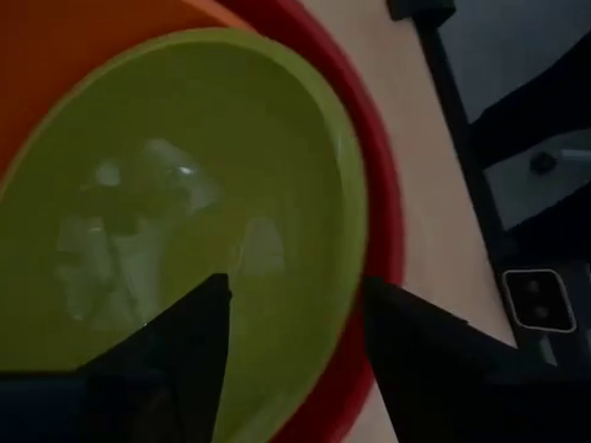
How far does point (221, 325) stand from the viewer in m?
0.09

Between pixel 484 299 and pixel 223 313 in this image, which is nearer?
pixel 223 313

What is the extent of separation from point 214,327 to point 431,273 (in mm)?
249

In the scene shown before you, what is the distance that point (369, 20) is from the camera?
0.32 metres

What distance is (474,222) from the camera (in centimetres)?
31.7

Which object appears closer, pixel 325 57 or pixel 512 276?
pixel 325 57

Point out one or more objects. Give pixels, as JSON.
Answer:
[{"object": "lime green bowl", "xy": [180, 209]}]

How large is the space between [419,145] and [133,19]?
22.0 cm

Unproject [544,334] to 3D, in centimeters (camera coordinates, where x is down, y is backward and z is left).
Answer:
(8.2, -29.8, -18.0)

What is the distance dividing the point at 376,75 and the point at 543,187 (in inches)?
45.88

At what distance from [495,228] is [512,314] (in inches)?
2.60

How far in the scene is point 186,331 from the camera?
2.72 inches

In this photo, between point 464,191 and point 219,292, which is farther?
point 464,191

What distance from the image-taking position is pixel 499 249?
319mm

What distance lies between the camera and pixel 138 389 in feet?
0.14

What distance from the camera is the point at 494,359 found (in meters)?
0.07

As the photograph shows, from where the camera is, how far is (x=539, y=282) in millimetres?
281

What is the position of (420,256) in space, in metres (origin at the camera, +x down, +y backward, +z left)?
(0.026, -0.300, -0.091)
